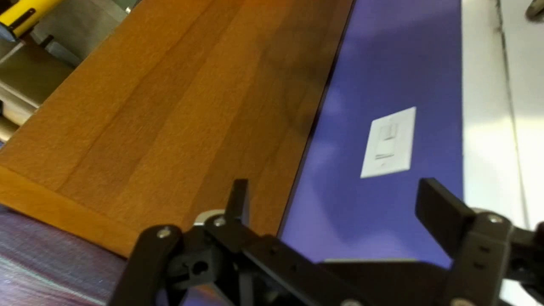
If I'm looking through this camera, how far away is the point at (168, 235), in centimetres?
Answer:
10.5 centimetres
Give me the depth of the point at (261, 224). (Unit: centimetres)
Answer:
53.4 centimetres
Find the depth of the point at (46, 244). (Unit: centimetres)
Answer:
32.2 centimetres
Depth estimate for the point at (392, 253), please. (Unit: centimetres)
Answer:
40.1 centimetres
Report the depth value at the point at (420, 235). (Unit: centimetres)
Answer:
38.8 centimetres
